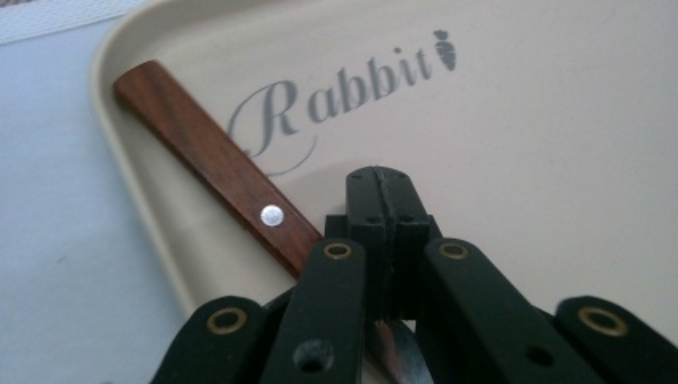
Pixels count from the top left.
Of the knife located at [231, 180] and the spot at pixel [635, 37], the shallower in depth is the knife located at [231, 180].
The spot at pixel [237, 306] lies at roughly 60 mm from the camera.
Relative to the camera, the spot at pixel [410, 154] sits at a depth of 125 mm.
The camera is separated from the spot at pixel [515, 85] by 144 mm.
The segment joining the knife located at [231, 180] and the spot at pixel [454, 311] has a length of 72 mm.
